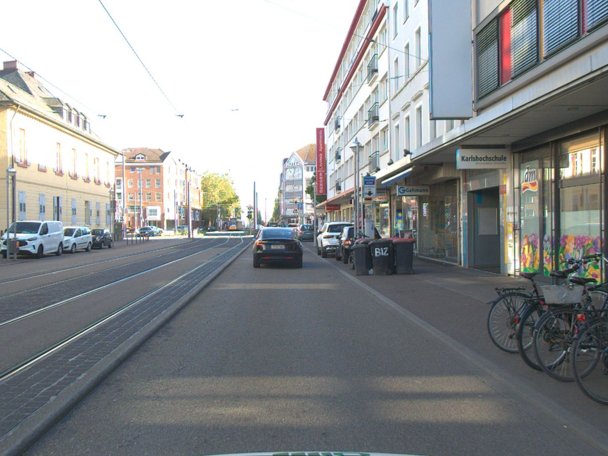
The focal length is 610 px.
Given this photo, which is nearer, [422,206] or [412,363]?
[412,363]

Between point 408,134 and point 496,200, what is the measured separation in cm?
1034

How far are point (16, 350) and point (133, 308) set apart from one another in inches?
141

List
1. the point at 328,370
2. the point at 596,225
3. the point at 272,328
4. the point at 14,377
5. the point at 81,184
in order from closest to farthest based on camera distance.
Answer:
the point at 14,377 < the point at 328,370 < the point at 272,328 < the point at 596,225 < the point at 81,184

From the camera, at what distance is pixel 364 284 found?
16075 millimetres

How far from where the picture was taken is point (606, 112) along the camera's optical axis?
38.6 feet

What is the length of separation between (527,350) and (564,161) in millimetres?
11545

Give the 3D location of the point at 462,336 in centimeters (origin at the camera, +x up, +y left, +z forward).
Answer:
(-142, -218, 853)

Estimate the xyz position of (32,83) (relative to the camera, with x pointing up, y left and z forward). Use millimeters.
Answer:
(12454, 24592, 55012)

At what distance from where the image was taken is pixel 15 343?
25.0 feet

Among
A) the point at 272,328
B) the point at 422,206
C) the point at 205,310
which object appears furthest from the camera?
the point at 422,206

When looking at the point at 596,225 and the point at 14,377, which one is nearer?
the point at 14,377

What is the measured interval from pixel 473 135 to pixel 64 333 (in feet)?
35.2

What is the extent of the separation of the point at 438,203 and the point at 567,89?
45.1 ft

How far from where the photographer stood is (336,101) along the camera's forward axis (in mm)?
59454

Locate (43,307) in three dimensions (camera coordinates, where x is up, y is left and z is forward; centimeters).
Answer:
(-137, 470, 1095)

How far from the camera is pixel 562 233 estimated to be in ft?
46.3

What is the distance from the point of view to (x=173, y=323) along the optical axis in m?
9.57

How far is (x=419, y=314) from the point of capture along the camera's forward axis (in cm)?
1063

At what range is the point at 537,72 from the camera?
14.8m

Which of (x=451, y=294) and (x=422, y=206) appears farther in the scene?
(x=422, y=206)

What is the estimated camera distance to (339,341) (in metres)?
8.24

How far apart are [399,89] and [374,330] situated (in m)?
23.8
